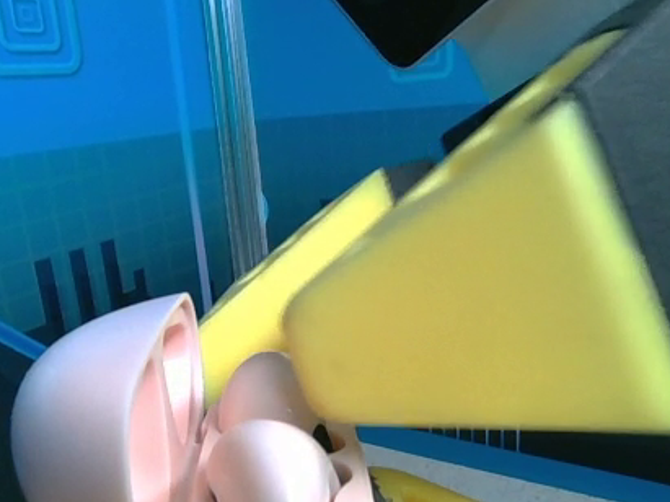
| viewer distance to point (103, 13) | 680 mm |
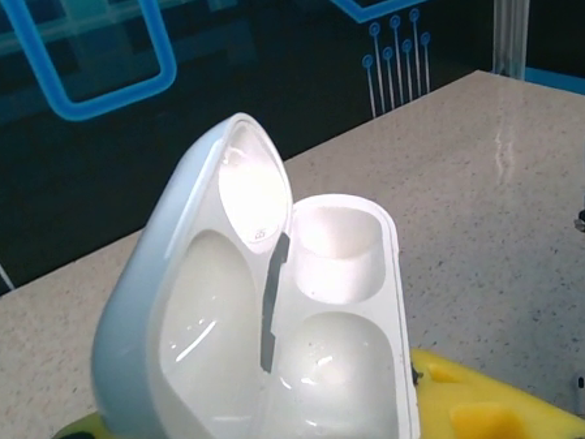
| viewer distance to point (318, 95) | 664 mm |
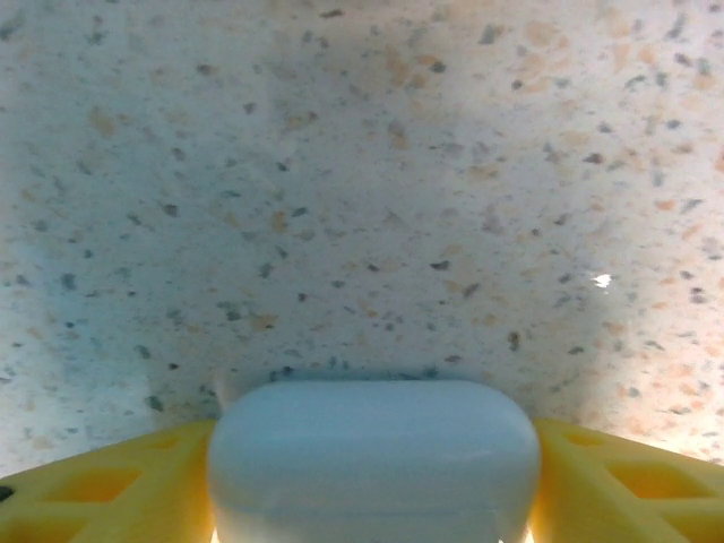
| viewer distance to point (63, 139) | 71 mm |
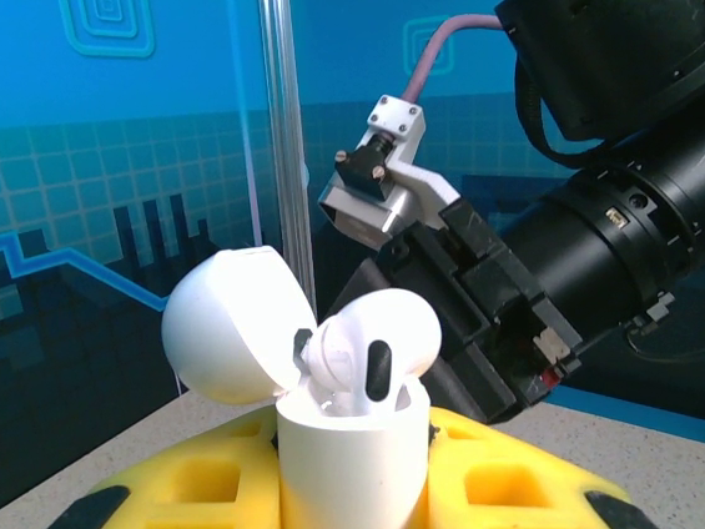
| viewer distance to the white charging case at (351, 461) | 57 mm |
